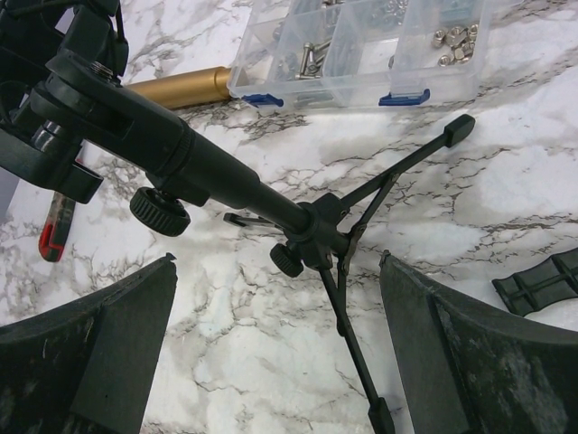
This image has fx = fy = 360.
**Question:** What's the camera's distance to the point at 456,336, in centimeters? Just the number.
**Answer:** 8.0

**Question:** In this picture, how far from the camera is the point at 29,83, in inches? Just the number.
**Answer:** 5.4

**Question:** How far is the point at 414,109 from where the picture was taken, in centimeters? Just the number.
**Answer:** 25.3

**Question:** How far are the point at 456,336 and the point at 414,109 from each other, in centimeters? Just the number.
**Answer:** 20.8

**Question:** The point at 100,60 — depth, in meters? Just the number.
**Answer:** 0.129

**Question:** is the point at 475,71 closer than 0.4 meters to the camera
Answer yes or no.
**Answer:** yes

